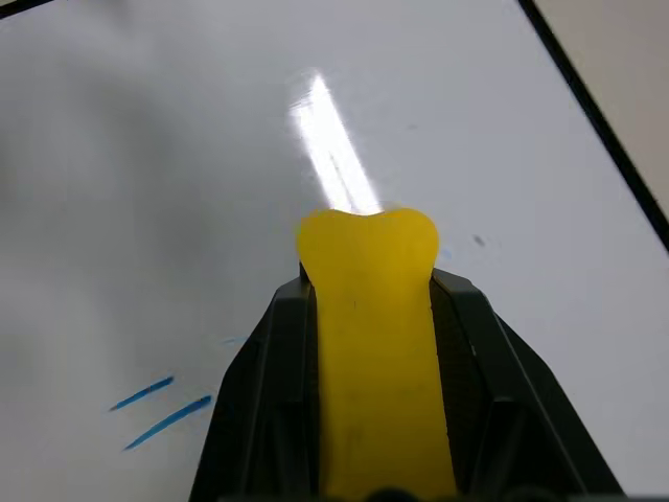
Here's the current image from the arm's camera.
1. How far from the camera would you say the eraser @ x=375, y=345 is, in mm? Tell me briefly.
Somewhere near 83 mm.
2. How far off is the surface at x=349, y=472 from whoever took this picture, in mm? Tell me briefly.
73 mm, roughly.
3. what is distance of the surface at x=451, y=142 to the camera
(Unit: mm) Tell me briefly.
Depth: 134 mm.
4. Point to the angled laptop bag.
I don't see the angled laptop bag anywhere in the frame.
